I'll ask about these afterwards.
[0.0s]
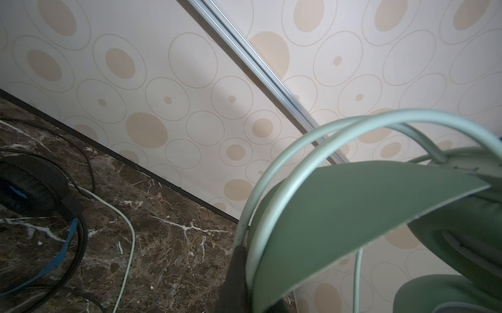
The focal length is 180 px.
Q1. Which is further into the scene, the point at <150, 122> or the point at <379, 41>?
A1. The point at <150, 122>, I'd say.

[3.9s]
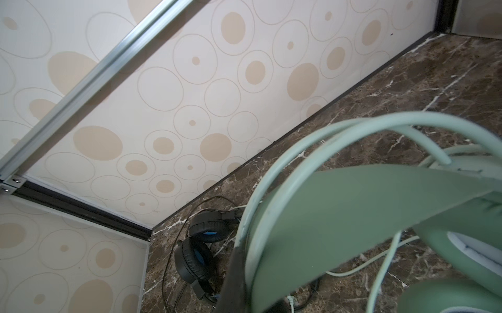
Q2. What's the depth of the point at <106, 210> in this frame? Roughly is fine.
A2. Roughly 60 centimeters.

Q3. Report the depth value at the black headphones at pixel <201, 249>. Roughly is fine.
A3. Somewhere near 45 centimeters.

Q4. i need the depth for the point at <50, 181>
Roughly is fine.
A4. I'd say 49 centimeters.

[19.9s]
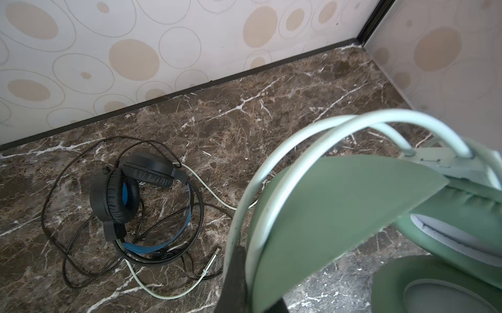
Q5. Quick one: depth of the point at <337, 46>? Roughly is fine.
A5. It's roughly 62 centimeters from the lens.

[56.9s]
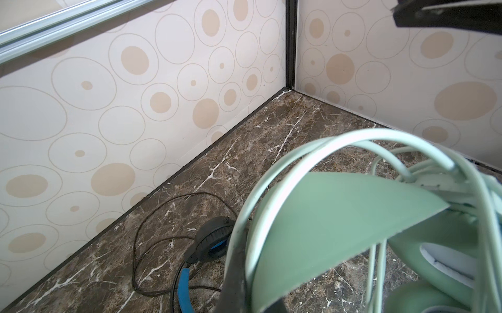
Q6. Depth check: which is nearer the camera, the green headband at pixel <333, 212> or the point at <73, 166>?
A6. That would be the green headband at pixel <333, 212>.

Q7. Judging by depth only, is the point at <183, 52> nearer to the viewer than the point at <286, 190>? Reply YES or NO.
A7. NO

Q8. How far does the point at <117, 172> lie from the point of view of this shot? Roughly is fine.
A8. It's about 51 centimeters away.

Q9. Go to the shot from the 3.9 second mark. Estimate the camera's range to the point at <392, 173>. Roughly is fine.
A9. Estimated at 8 centimeters.

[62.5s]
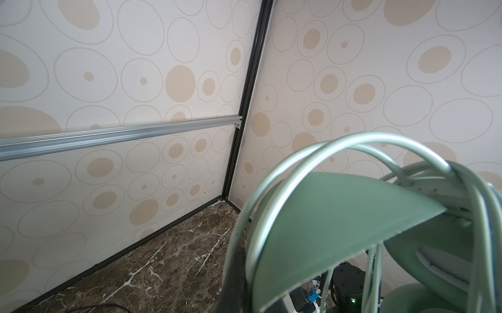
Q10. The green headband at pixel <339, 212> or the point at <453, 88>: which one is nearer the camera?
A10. Going with the green headband at pixel <339, 212>.

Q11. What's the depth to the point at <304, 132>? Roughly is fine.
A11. I'd say 69 centimeters.

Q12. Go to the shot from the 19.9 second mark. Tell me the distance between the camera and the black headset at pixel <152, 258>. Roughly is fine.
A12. The camera is 37 centimeters from the black headset at pixel <152, 258>.

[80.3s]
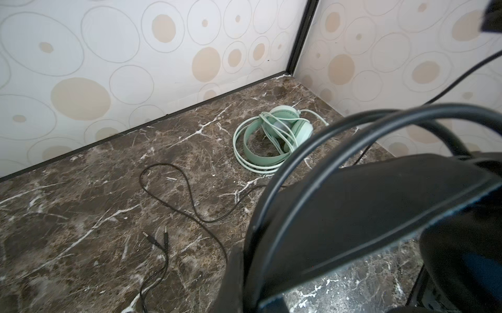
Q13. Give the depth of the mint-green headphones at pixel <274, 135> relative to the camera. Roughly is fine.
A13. That's 53 centimeters.

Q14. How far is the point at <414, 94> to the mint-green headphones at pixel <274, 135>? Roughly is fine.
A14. I get 46 centimeters.

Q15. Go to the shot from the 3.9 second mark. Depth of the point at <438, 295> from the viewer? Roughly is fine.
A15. Its depth is about 14 centimeters.

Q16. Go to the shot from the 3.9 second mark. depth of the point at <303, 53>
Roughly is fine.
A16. Depth: 48 centimeters.

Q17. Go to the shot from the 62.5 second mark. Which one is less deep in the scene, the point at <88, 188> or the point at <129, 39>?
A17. I'd say the point at <129, 39>.

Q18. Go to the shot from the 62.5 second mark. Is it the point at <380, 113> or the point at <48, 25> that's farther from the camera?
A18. The point at <380, 113> sits farther back.

